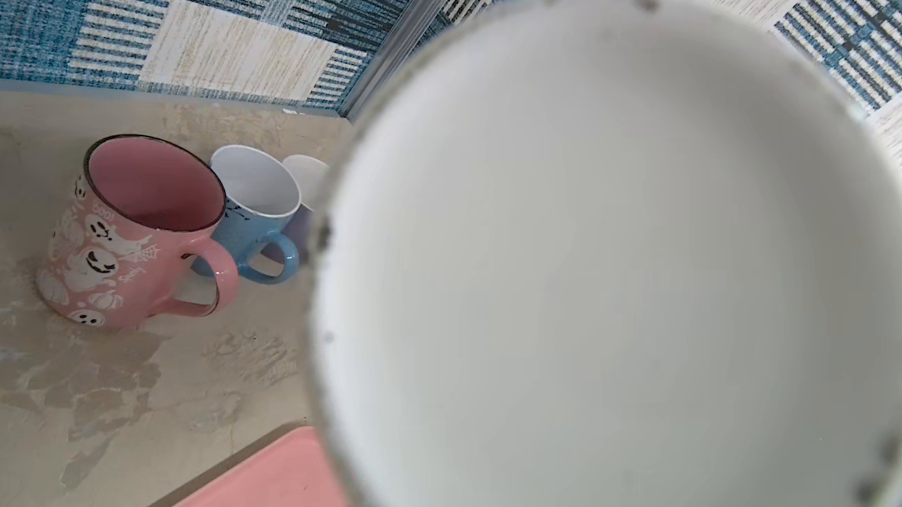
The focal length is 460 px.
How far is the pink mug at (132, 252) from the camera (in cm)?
32.6
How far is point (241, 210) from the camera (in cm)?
39.4
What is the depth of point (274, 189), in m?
0.461
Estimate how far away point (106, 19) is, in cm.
48.2
